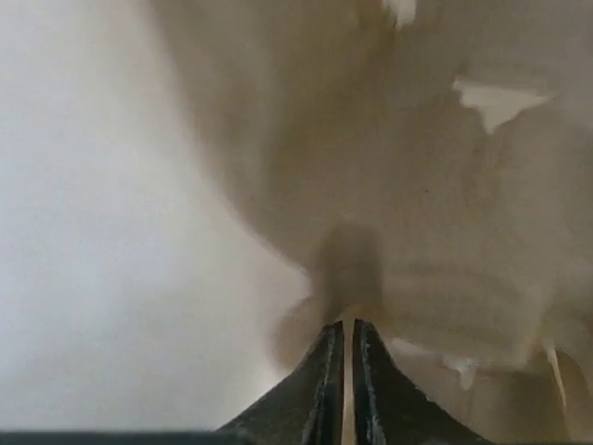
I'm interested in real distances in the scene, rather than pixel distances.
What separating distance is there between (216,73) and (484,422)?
0.141m

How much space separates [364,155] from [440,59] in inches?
1.39

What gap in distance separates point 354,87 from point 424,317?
0.241 ft

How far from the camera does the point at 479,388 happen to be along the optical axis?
17.0 centimetres

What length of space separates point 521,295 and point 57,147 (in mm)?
168

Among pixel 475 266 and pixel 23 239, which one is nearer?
pixel 475 266

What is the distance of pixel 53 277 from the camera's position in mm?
236

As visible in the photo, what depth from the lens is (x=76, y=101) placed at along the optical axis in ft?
0.662

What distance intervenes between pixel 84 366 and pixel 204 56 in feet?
0.484

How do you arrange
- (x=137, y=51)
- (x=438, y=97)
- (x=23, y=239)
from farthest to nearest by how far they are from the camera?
1. (x=23, y=239)
2. (x=137, y=51)
3. (x=438, y=97)

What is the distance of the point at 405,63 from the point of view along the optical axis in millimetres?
160

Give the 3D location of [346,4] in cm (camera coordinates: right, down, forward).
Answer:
(1.4, -6.2, 16.2)

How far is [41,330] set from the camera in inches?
9.81

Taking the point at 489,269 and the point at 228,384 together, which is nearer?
the point at 489,269

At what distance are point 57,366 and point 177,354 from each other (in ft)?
0.201

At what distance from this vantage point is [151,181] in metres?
0.206

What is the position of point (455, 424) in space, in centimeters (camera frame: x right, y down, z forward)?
(2.4, 3.0, 8.0)

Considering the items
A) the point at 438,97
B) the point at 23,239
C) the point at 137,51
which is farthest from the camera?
the point at 23,239

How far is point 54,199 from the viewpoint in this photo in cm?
22.0

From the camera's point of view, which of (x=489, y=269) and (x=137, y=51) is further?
(x=137, y=51)

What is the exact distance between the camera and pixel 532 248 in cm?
16.4

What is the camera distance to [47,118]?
20.7 centimetres

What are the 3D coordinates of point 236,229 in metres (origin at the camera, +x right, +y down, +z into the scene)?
(-0.021, 0.003, 0.202)
